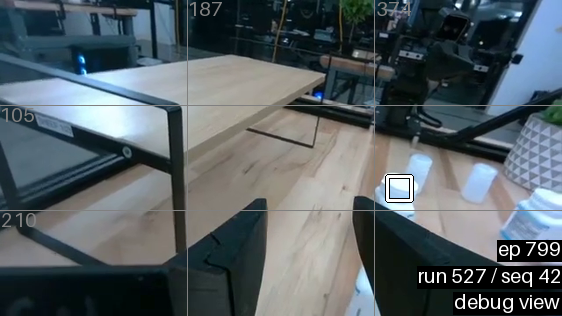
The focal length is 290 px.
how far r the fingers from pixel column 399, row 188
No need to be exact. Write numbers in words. twenty-four centimetres
